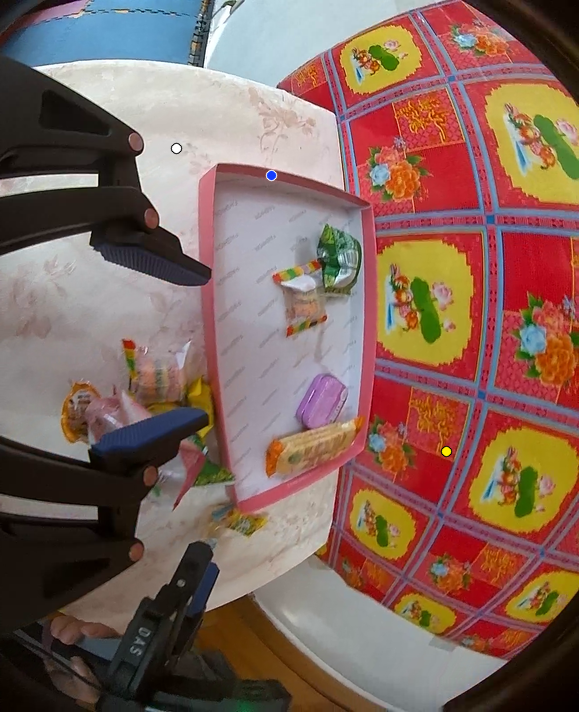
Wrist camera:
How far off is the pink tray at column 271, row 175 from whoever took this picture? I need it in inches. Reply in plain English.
I'd estimate 7.0 inches.
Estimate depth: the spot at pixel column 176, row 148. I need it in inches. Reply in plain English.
Maybe 6.0 inches.
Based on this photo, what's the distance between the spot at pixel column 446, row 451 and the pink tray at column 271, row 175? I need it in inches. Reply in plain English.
About 11.6 inches.
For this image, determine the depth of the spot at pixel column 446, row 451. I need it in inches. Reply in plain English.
I'd say 8.6 inches.
